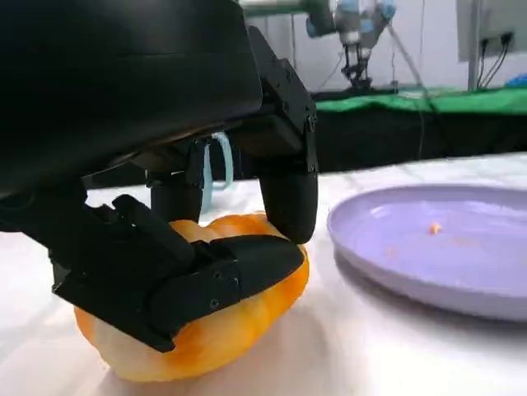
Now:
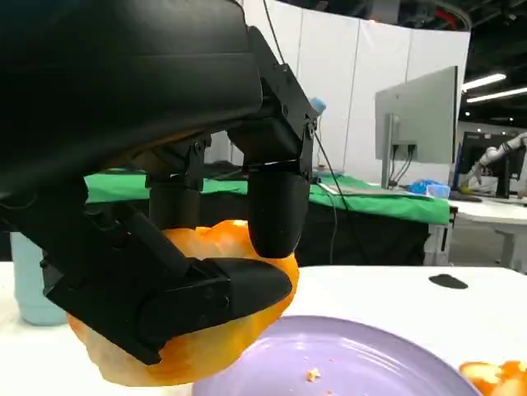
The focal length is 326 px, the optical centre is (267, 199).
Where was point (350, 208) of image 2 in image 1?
[438, 110]
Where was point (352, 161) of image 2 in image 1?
[428, 73]
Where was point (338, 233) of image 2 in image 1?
[426, 139]
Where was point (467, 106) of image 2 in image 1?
out of view
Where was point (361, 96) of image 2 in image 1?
out of view
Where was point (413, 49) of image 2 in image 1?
out of view
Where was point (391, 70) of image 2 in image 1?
out of view
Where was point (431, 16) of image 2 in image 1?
out of view
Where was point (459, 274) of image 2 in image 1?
out of view
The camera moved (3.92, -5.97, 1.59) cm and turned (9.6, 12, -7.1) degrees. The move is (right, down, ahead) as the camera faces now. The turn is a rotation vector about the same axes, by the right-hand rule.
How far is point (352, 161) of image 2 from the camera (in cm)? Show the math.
In image 1: (428, 73)
Lens distortion: small
Corrected for the turn = (428, 73) rotated by (-9.6, -12, 7.1) degrees = (354, 154)
Parallax in y = 154 - 161 = -7 px, too small to triangulate
Depth by eye ≈ 224.8 cm
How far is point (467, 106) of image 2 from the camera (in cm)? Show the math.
In image 1: out of view, so can't triangulate
Depth by eye ≈ 509.8 cm
